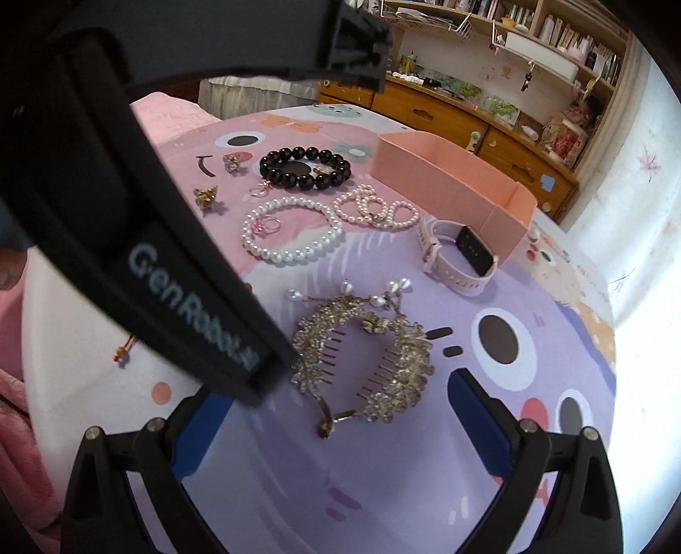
Query: What's the camera depth reading for the gold crystal hair comb at (366, 362), in cm? Just the number.
Result: 13.4
Query: how much deeper in the frame is the peach box at (451, 183) than point (502, 405)
Give it in cm. Just the number.
Result: 12.6
Query: What depth would a depth sensor at the camera report for point (246, 84), in cm? Just the number.
Result: 112.8
Query: What's the distance from my viewpoint to point (341, 275), in cm? Just the number.
Result: 16.8
Query: Report the depth value at point (445, 266). Give it in cm. Just the number.
Result: 17.2
Query: How much farther than point (398, 509) is point (551, 205) from the camera, in cm? Just the number.
Result: 50.5
Query: Tell me if point (264, 446) is nearer to the camera than 4 cm. Yes or no?
Result: no
